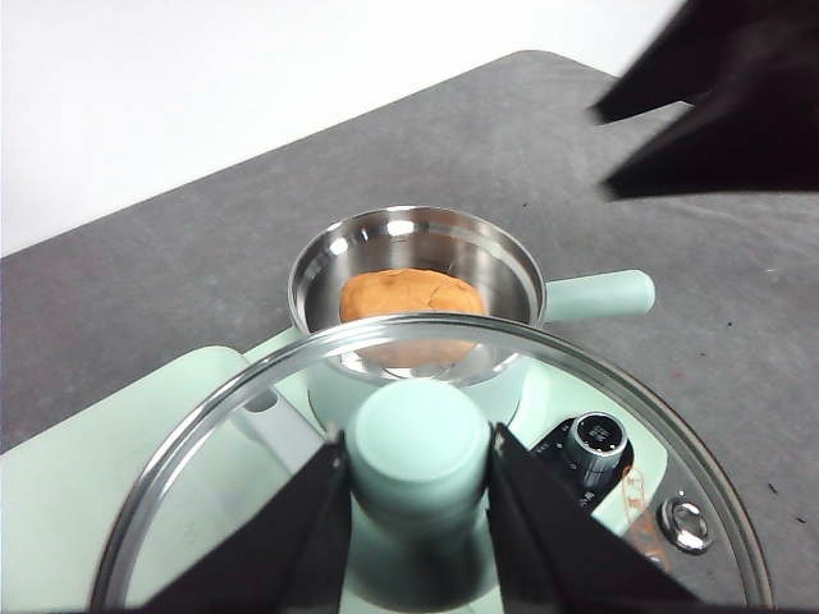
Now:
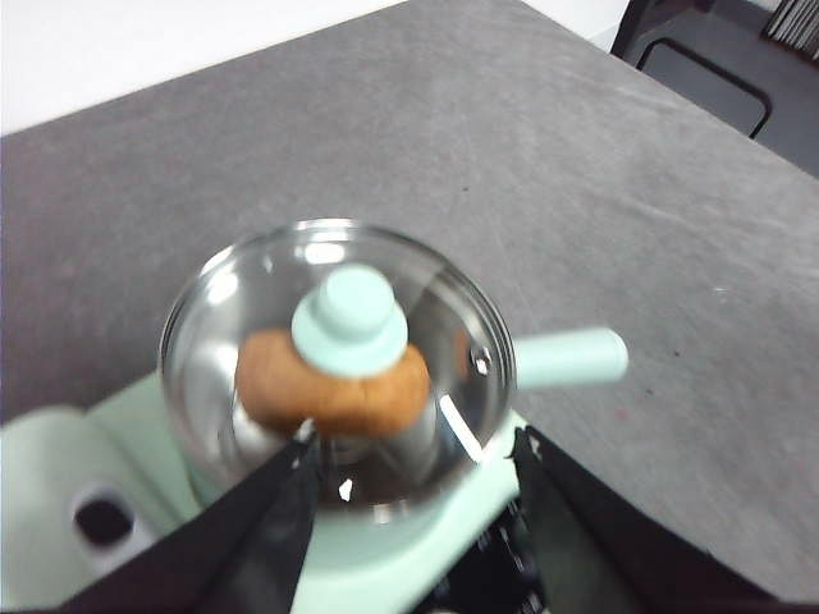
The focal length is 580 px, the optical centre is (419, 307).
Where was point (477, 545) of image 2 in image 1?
[538, 446]
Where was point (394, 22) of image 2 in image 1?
[459, 87]
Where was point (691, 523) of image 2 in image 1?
[748, 459]
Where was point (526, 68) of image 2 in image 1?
[577, 109]
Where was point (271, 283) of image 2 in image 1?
[366, 247]
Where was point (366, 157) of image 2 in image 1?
[439, 188]
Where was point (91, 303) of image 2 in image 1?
[230, 302]
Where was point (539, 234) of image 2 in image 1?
[593, 235]
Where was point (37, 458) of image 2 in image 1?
[205, 373]
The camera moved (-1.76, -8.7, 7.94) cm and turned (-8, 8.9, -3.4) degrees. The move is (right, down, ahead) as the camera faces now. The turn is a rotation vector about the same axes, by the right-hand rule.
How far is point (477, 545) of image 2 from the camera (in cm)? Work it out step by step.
In image 1: (538, 446)
Lens distortion: small
Without the rotation = (538, 446) rotated by (8, -8.9, 3.4) degrees = (439, 365)
Shift in y = 365 − 545 = -180 px
Pixels from centre = 365 − 307 = 58 px
Depth = (focal length × move down − pixels from centre × move ahead) ÷ shift = (580 × (-8.7) − 58 × 7.94) ÷ (-180) = (-5046 − 460.52) ÷ (-180) = -5506.52 ÷ (-180) = 30.6 cm
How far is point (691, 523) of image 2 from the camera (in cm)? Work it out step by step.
In image 1: (748, 459)
Lens distortion: small
Without the rotation = (748, 459) rotated by (8, -8.9, 3.4) degrees = (625, 382)
Shift in y = 382 − 523 = -141 px
Pixels from centre = 382 − 307 = 75 px
Depth = (focal length × move down − pixels from centre × move ahead) ÷ shift = (580 × (-8.7) − 75 × 7.94) ÷ (-141) = (-5046 − 595.5) ÷ (-141) = -5641.5 ÷ (-141) = 40.0 cm
